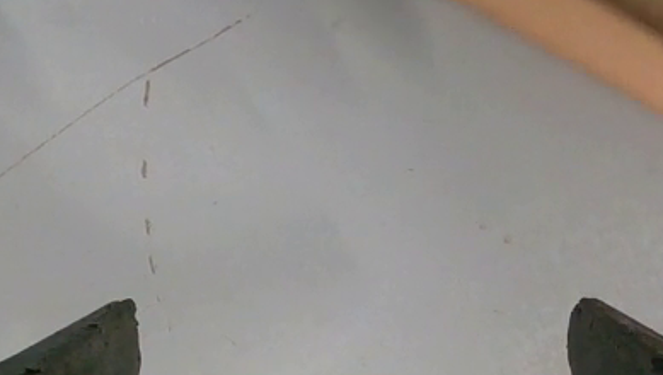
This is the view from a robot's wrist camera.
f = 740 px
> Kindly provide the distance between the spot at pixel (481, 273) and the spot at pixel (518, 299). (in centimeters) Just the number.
1.5
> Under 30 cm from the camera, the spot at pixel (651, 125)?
Yes.
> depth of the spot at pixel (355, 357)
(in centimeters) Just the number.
21.0
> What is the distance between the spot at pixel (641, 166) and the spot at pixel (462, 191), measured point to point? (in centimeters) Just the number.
4.8
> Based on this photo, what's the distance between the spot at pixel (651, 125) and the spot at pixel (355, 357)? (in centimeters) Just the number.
10.3
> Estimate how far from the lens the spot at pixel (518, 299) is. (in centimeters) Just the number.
20.6
